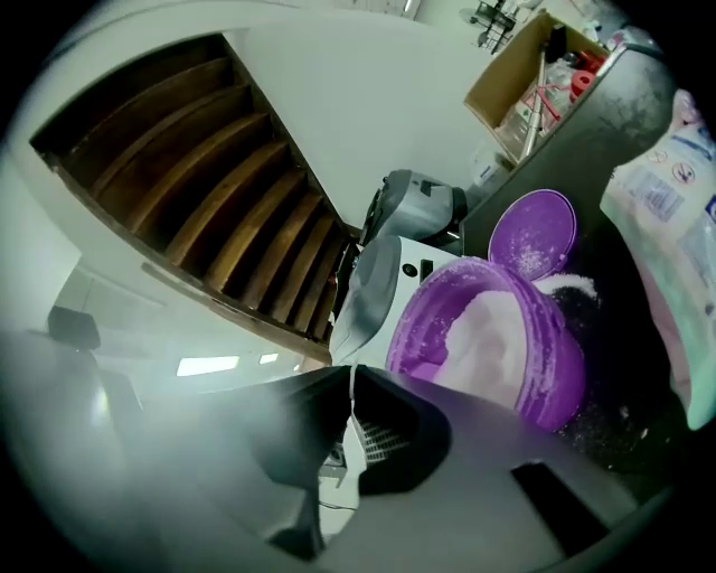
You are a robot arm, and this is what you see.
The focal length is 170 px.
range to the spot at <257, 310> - 3.5 feet
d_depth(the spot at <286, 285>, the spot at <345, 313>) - 2.6 feet
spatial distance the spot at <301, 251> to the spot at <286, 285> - 1.2 feet
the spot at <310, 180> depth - 4.5 feet
